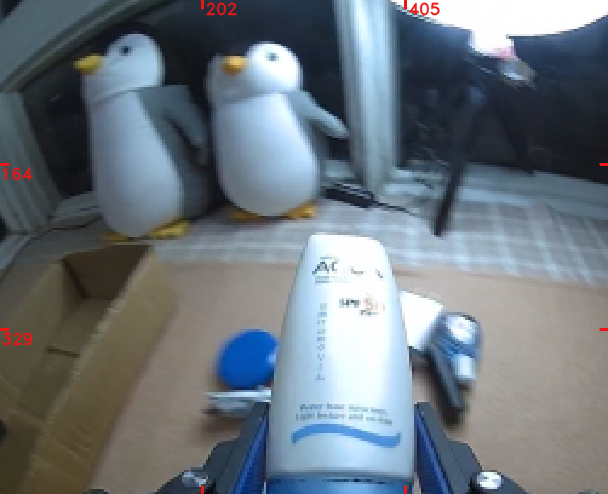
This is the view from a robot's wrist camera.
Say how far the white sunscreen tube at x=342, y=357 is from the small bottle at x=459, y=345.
160 mm.
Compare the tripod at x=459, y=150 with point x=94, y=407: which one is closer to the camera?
Point x=94, y=407.
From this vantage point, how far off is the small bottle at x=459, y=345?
224 mm.
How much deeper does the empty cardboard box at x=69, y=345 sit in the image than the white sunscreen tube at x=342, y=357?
206 mm.
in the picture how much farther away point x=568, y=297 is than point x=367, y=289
137 mm.
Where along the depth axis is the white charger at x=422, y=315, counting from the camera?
244 mm.
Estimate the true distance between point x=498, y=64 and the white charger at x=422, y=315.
263 mm.
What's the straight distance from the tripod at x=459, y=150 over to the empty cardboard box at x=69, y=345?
449 mm.
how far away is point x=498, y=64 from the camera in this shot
283 mm.
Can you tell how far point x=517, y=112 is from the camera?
383 mm.
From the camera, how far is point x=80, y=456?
182 mm.
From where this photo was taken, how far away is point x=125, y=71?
357 mm.
